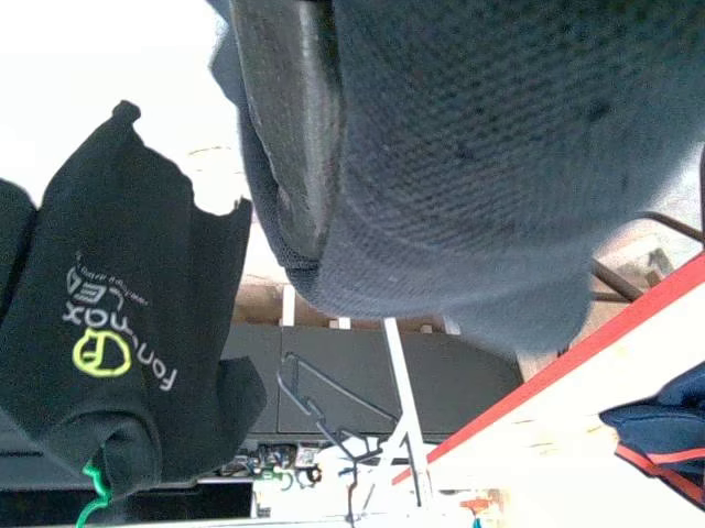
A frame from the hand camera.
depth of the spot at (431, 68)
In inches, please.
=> 2 inches.
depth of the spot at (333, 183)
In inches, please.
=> 3 inches.
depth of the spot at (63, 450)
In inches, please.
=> 19 inches.
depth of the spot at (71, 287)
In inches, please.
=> 22 inches.
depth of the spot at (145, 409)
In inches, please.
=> 22 inches.
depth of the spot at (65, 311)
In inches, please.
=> 21 inches.
